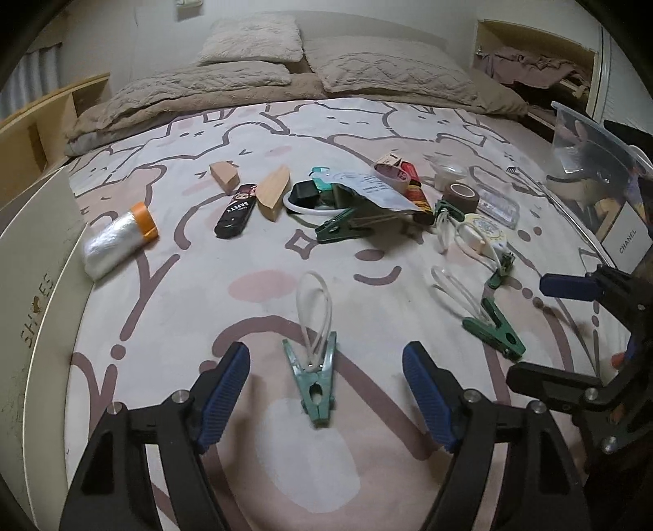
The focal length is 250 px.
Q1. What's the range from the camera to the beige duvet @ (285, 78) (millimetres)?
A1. 592 millimetres.

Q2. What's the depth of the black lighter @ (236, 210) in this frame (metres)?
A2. 0.221 metres.

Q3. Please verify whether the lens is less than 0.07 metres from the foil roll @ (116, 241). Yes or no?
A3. No.

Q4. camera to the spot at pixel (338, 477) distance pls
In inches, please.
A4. 3.7 inches.

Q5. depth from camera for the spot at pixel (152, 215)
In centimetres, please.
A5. 24.3 centimetres.

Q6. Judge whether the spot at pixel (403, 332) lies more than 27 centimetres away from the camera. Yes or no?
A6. No.

